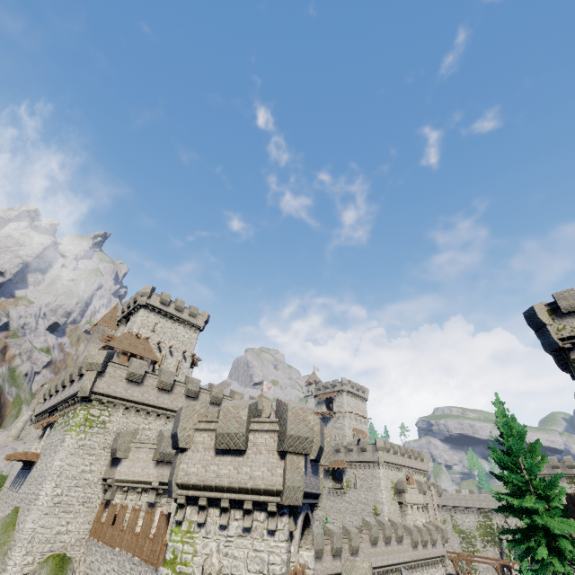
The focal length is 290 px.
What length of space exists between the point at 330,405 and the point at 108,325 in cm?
5710

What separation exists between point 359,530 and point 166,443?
82.0 ft

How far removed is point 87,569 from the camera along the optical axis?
19062 mm

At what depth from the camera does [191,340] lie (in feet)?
153

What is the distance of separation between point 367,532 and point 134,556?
27267 mm

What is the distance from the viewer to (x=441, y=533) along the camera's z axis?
43438 millimetres

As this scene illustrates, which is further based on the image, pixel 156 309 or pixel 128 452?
pixel 156 309

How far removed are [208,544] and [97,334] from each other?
4765cm

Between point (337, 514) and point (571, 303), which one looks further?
point (337, 514)

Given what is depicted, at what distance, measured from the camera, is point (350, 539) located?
29.9 meters

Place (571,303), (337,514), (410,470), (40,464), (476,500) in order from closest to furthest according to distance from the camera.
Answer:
(571,303) → (40,464) → (337,514) → (410,470) → (476,500)

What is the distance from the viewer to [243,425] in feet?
41.2

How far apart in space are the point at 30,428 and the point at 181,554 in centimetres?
7284

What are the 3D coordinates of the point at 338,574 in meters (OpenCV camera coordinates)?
(4.89, 27.64, 27.69)

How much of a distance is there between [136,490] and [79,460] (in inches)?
203

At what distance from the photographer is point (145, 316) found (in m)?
42.7

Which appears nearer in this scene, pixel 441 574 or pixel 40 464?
pixel 40 464

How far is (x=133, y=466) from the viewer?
868 inches

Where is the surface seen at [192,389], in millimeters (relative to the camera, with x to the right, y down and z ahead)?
(-9911, 10663, 30062)

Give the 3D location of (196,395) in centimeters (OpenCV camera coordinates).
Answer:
(-960, 1140, 3027)

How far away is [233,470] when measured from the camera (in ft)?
39.7

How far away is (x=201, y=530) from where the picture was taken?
11.6 metres

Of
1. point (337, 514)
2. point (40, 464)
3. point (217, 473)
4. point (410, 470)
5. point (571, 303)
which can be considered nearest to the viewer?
point (217, 473)
